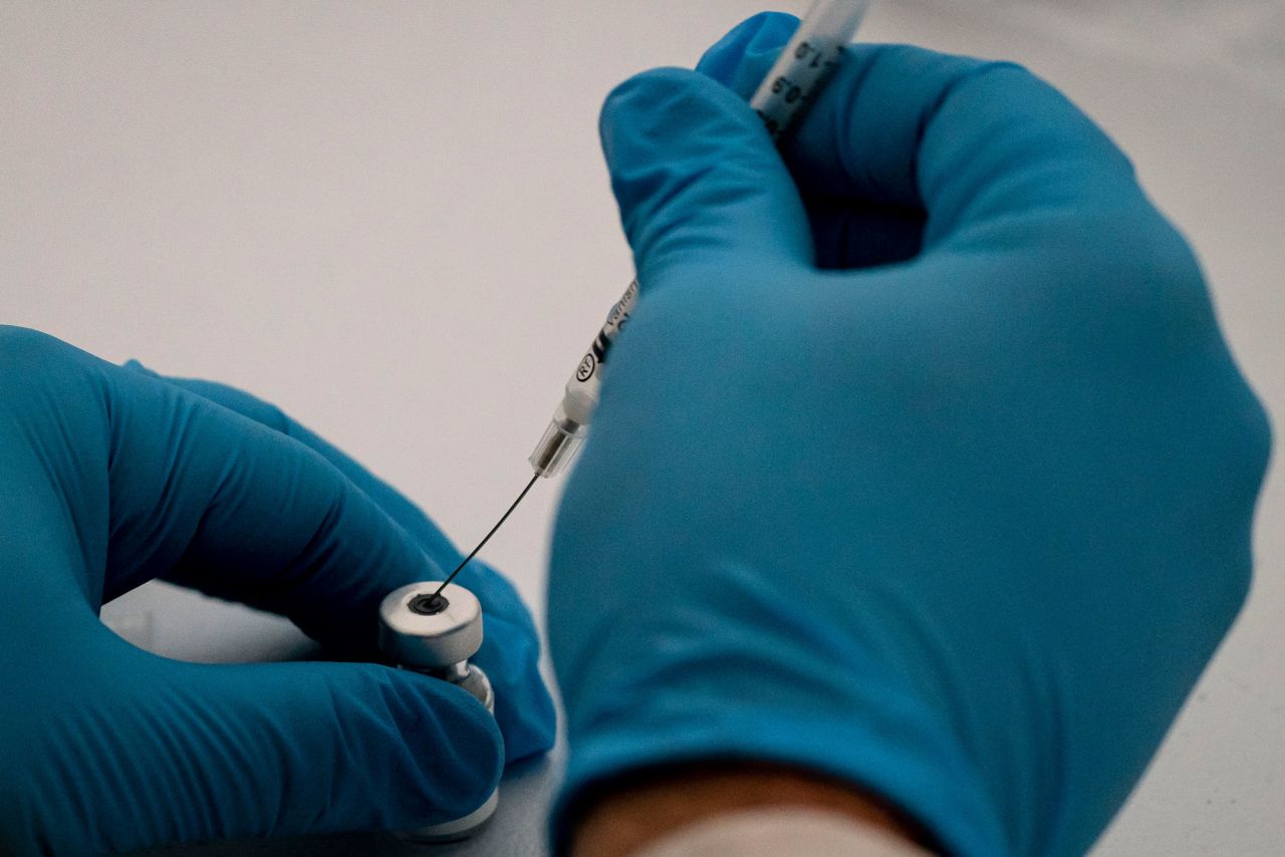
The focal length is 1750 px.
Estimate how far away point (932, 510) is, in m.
0.149
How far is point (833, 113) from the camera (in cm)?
18.1
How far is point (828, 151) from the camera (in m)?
0.184
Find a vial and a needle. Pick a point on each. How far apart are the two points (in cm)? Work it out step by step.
Vial: pixel (441, 658), depth ~ 21.3 cm
Needle: pixel (483, 540), depth ~ 22.6 cm
Difference in the image plane ~ 1.4 cm
Depth difference = 22.6 - 21.3 = 1.3 cm
Distance = sqrt(difference in the image plane**2 + depth difference**2) = sqrt(1.4**2 + 1.3**2) = 1.9 cm
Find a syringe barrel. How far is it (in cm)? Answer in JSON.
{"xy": [581, 393], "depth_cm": 21.0}
